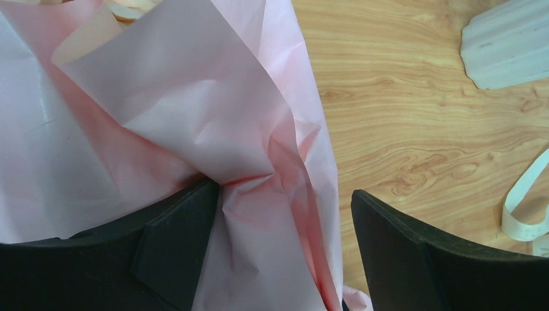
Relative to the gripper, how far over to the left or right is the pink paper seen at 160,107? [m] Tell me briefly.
For the pink paper seen at 160,107: 0.053 metres to the left.

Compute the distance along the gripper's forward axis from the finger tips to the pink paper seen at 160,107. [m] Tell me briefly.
0.016 metres in the pointing direction.

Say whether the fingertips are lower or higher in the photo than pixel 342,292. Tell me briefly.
The fingertips are higher in the photo.

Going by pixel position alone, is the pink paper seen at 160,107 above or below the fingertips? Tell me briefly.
The pink paper seen at 160,107 appears above the fingertips in the image.

